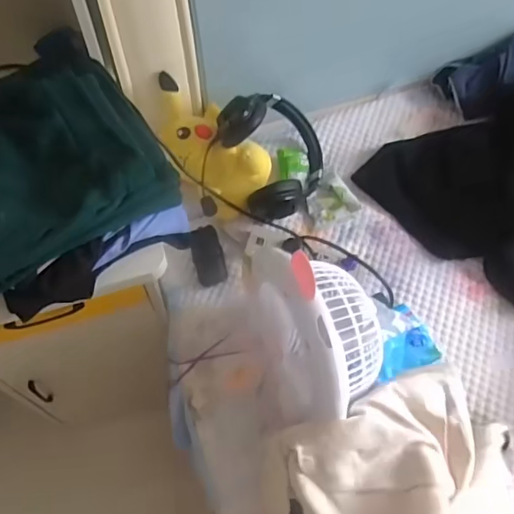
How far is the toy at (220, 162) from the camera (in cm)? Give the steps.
Edge pixels: (158, 76), (270, 178)
Actual size ≈ 26.9 cm
Apparent size = sqrt((270 - 158)^2 + (178 - 76)^2) = 151 px
Focal length ≈ 510 px
Depth = focal length * actual size / apparent size = 510 * 26.9 / 151 = 90.9 cm
